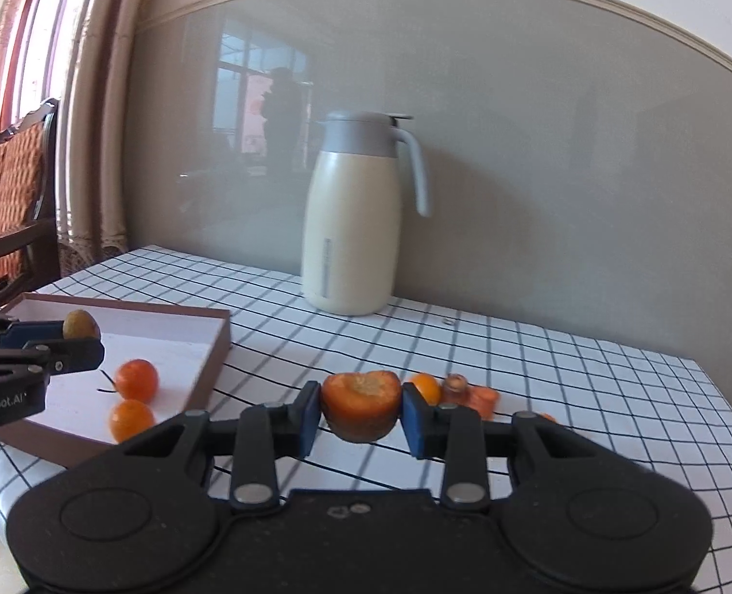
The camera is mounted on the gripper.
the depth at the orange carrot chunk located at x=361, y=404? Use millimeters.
About 129 mm.
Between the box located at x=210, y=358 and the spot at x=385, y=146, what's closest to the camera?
The box located at x=210, y=358.
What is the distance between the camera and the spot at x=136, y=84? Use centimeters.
About 62.5 cm.
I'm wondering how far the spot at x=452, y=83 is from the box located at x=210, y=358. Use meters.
About 0.495 m.
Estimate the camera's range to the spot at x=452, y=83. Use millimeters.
About 469 mm.
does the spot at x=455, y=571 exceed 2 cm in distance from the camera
Yep.
